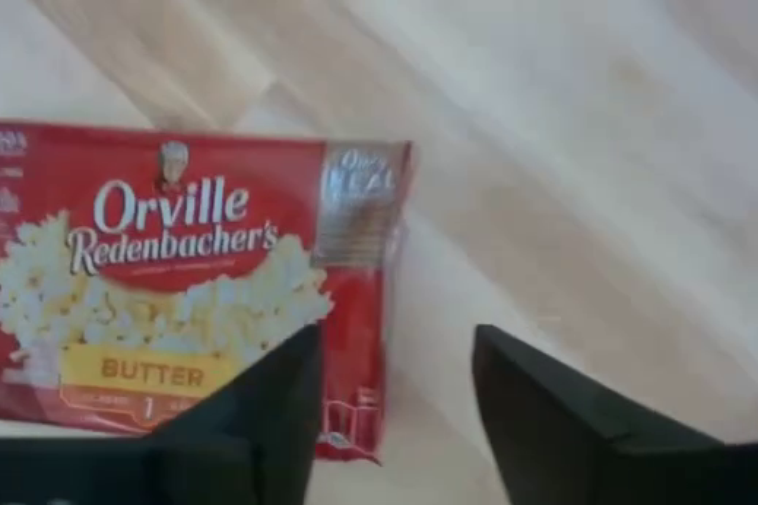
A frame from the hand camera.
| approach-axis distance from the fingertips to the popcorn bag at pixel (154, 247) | 5 centimeters. |
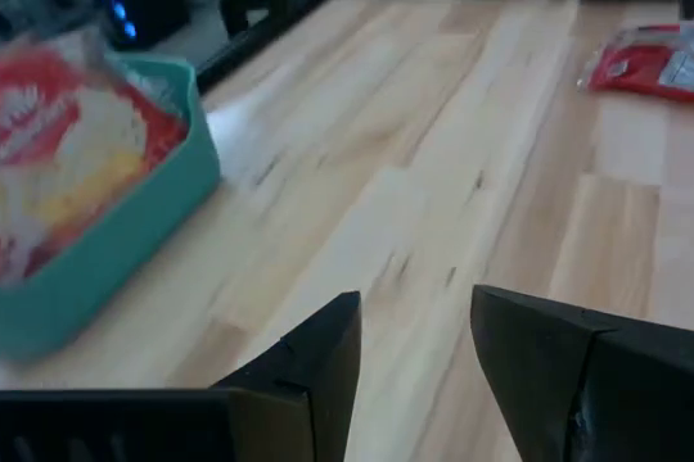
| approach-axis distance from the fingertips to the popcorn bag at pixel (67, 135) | 14 centimeters. |
